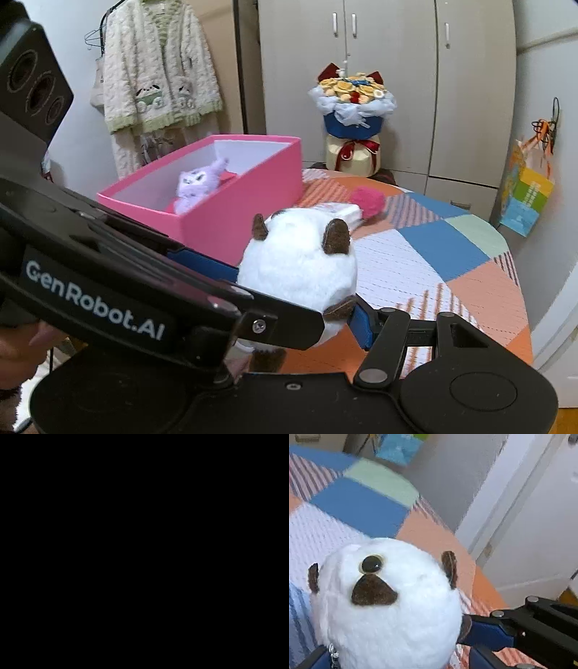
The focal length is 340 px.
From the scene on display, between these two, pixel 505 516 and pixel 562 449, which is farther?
pixel 505 516

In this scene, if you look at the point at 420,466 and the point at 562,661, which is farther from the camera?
the point at 420,466

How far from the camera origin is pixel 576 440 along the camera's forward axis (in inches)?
31.47

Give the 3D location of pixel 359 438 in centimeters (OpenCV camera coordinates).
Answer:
(-28.8, -45.3, 126.4)

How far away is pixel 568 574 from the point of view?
1573 millimetres

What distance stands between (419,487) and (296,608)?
0.735 m

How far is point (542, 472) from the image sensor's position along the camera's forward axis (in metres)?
0.848

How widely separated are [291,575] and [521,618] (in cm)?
23.8

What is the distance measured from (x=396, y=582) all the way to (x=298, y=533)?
27.1 centimetres

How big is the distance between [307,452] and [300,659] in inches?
15.74

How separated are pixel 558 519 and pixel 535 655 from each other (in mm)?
996

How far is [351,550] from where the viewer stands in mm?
159

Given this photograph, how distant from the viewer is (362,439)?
1247 mm

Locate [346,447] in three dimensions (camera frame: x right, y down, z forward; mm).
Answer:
(-357, -440, 1334)

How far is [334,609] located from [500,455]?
704 millimetres

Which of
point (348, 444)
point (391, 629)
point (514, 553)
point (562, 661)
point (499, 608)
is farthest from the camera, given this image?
point (348, 444)

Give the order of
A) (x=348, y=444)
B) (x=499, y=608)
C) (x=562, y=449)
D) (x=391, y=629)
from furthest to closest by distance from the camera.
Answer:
(x=348, y=444), (x=562, y=449), (x=499, y=608), (x=391, y=629)

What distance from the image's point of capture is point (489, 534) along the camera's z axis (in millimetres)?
974

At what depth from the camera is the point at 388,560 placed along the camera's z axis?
5.89 inches

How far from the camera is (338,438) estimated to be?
124.2cm

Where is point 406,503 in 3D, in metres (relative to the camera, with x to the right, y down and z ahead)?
(-0.042, -0.077, 0.533)

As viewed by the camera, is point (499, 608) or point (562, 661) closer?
point (562, 661)

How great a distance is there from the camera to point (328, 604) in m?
0.148
